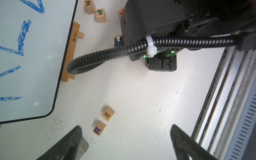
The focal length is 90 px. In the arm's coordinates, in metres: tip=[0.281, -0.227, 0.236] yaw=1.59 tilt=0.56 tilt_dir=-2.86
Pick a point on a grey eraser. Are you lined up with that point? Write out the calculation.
Grey eraser: pixel (83, 146)
Going straight down, the gripper lands at: (136, 98)
Offset right in the picture ≈ -0.186 m
Offset up in the picture ≈ -0.152 m
Picture right, in the arm's axes = (cos(yaw), sin(yaw)) = (cos(1.59), sin(1.59)) = (-0.019, 1.000)
Picture up, in the arm's axes = (-sin(yaw), cos(yaw)) = (-1.000, -0.019)
Move = offset right × picture right + offset up × picture up = -0.186 × (-0.019, 1.000) + (-0.152) × (-1.000, -0.019) = (0.156, -0.183) m
Goal = tip + move = (0.281, -0.227) + (0.156, -0.183) = (0.437, -0.410) m
Length of the move = √(0.156² + (-0.183)²) = 0.240 m
Lined up (within 0.02 m)? 0.240 ≥ 0.02, so no
